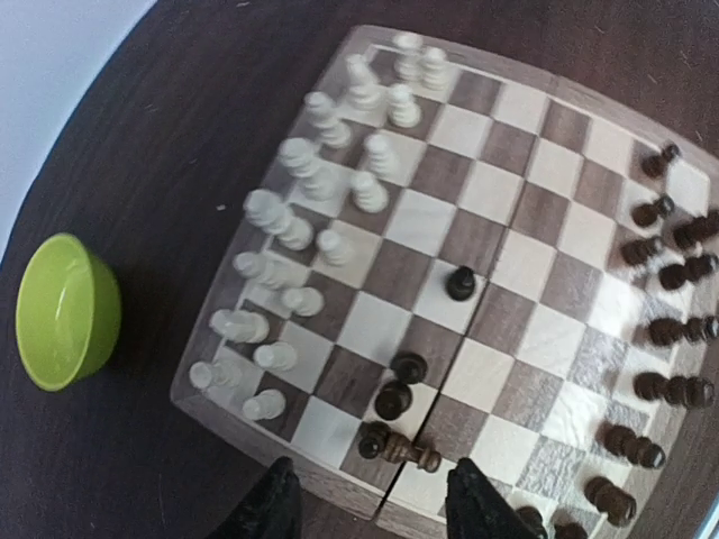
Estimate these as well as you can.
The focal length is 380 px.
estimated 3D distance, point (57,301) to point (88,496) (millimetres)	174
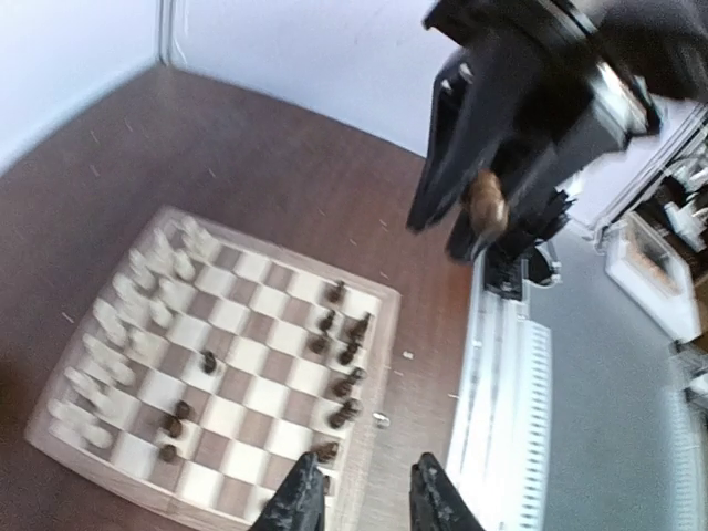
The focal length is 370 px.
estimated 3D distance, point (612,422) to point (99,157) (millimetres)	824
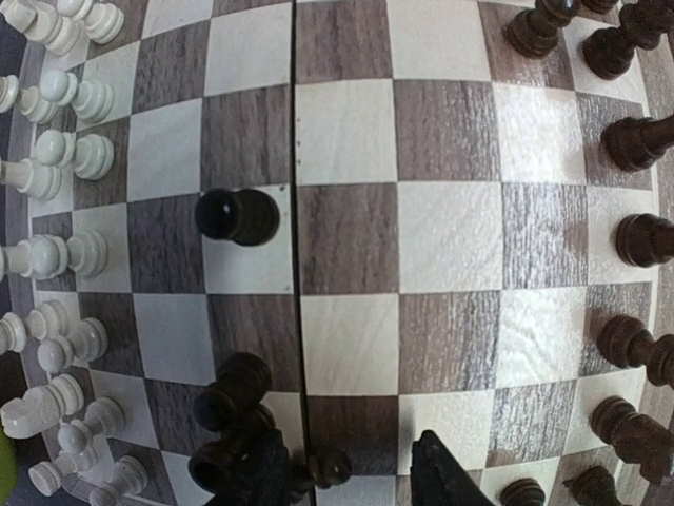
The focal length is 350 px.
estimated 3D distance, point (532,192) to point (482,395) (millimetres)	62
